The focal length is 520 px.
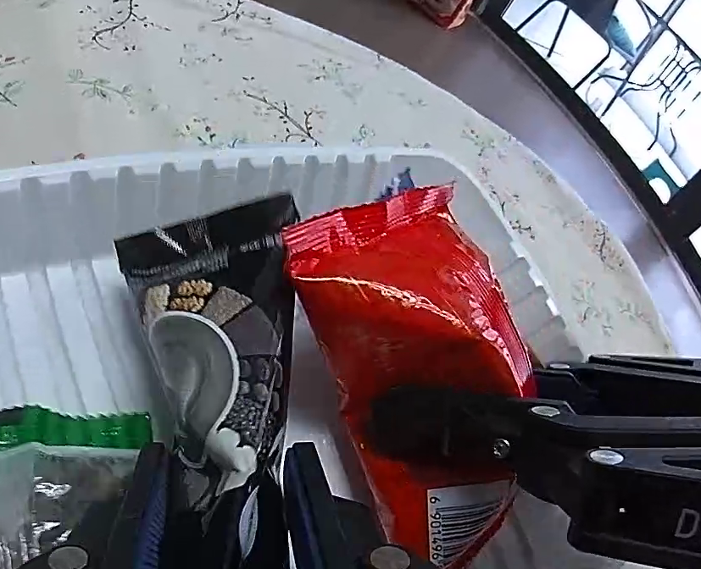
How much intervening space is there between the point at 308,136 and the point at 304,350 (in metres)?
0.124

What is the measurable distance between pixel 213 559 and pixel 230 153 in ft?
0.435

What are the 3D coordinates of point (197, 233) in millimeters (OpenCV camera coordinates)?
(-36, -13, 122)

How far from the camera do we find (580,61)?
2.329 m

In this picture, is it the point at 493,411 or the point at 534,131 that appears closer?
the point at 493,411

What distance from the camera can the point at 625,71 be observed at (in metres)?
2.213

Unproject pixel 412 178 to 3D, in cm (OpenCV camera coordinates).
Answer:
(2.9, -4.8, 23.4)

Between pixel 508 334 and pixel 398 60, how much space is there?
161.8cm

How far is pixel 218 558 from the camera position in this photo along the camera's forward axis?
0.082 m

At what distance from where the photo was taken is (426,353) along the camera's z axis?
5.11 inches

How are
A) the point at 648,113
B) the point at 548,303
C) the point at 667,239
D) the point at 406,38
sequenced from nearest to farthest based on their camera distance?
the point at 548,303
the point at 406,38
the point at 667,239
the point at 648,113

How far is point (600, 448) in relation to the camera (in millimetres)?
102

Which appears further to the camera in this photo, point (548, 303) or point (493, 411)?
point (548, 303)

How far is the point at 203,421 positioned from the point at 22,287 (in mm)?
89

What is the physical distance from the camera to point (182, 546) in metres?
0.083

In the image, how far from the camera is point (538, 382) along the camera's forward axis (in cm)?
15.2

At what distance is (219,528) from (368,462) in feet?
0.221

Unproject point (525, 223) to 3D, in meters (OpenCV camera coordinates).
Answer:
(0.110, -0.039, 0.312)

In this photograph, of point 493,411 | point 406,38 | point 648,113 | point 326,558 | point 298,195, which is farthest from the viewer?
point 648,113

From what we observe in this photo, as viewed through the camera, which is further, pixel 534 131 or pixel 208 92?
pixel 534 131

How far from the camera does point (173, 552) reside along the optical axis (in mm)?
83

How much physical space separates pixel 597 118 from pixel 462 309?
248.8 centimetres

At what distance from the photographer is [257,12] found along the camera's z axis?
310 mm
